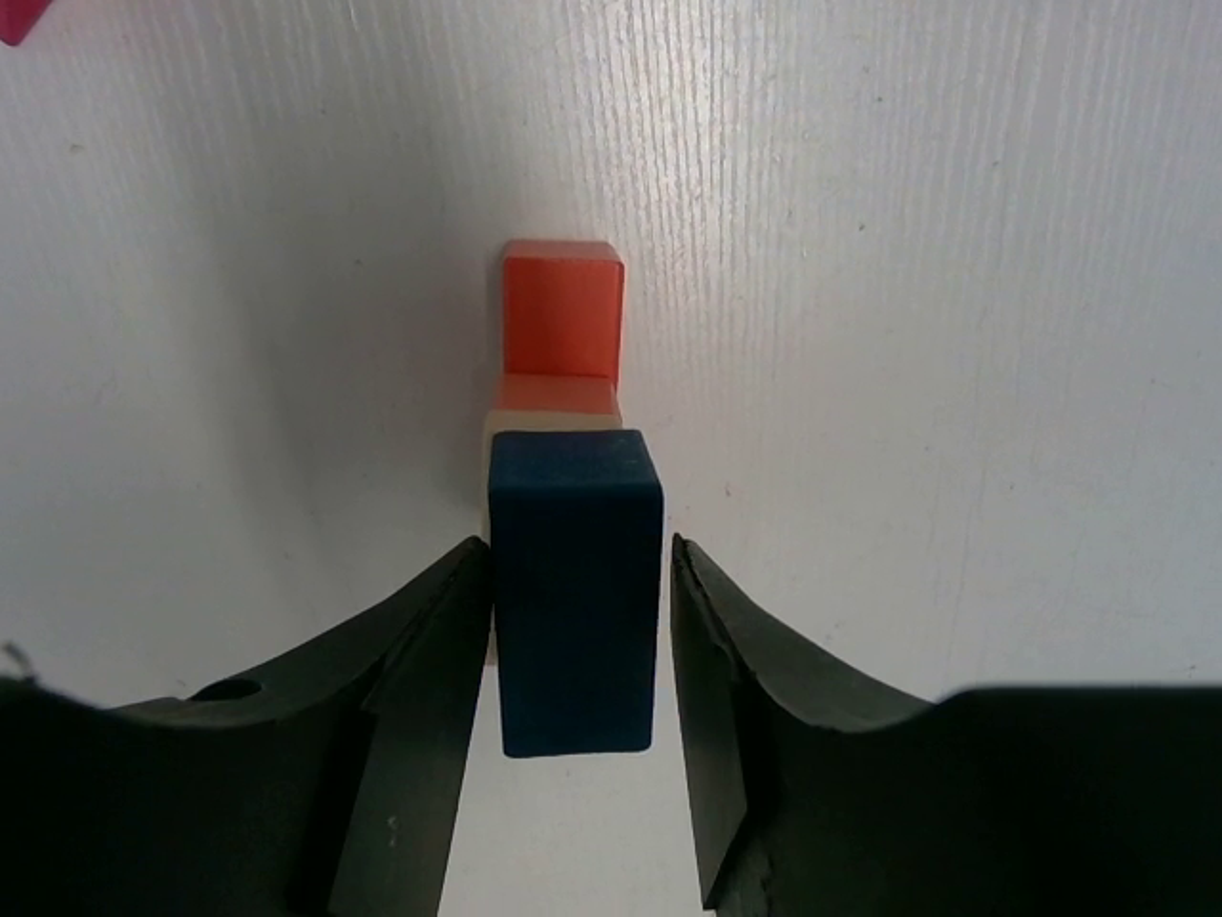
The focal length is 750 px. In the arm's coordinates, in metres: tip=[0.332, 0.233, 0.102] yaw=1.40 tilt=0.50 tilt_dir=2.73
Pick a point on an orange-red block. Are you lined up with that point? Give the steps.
Orange-red block: at (562, 287)
Going straight down, the gripper lands at: (579, 553)
Gap right in the picture ≈ 0.002 m
Gap up in the picture ≈ 0.042 m
Picture right, in the arm's axes = (cos(yaw), sin(yaw)) = (cos(1.40), sin(1.40)) = (0.170, 0.985)
Picture up, in the arm's axes = (-sin(yaw), cos(yaw)) = (-0.985, 0.170)
Move = gap right × picture right + gap up × picture up = 0.002 × (0.170, 0.985) + 0.042 × (-0.985, 0.170) = (-0.041, 0.009) m
Target = tip + move = (0.332, 0.233) + (-0.041, 0.009) = (0.291, 0.242) m
Distance to move = √((-0.041)² + 0.009²) = 0.042 m
Lined up (within 0.02 m)? 0.042 ≥ 0.02, so no
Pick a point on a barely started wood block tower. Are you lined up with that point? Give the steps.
Barely started wood block tower: at (575, 491)
Going straight down, the gripper lands at: (579, 553)
Gap right in the picture ≈ -0.001 m
Gap up in the picture ≈ 0.018 m
Picture right, in the arm's axes = (cos(yaw), sin(yaw)) = (cos(1.40), sin(1.40)) = (0.170, 0.985)
Picture up, in the arm's axes = (-sin(yaw), cos(yaw)) = (-0.985, 0.170)
Move = gap right × picture right + gap up × picture up = -0.001 × (0.170, 0.985) + 0.018 × (-0.985, 0.170) = (-0.018, 0.002) m
Target = tip + move = (0.332, 0.233) + (-0.018, 0.002) = (0.314, 0.235) m
Distance to move = √((-0.018)² + 0.002²) = 0.018 m
Lined up (within 0.02 m)? 0.018 < 0.02, so yes
